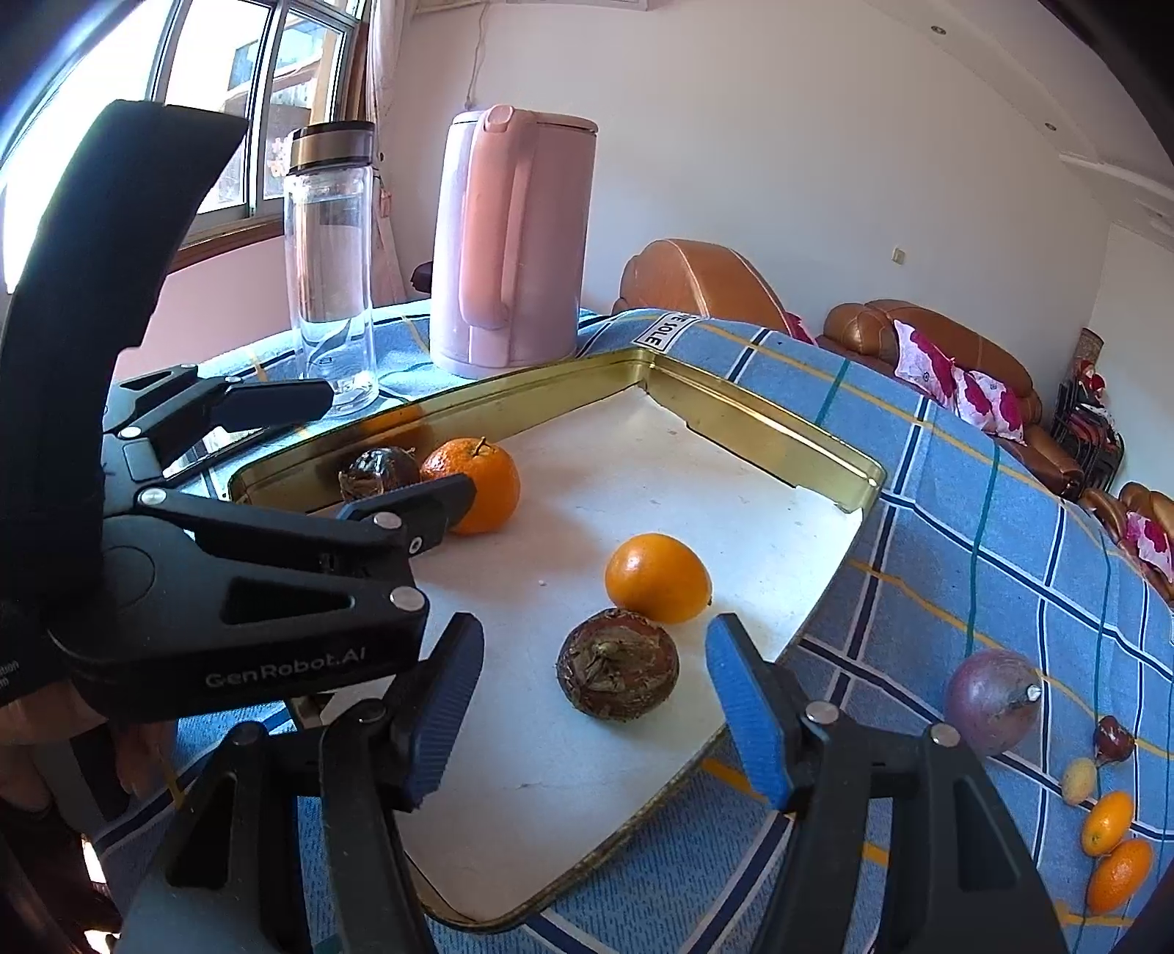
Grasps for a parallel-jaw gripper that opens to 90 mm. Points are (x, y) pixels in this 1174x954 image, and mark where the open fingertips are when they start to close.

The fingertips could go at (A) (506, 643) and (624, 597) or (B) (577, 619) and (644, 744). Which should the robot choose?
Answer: B

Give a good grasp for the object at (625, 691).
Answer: [[531, 647], [697, 705]]

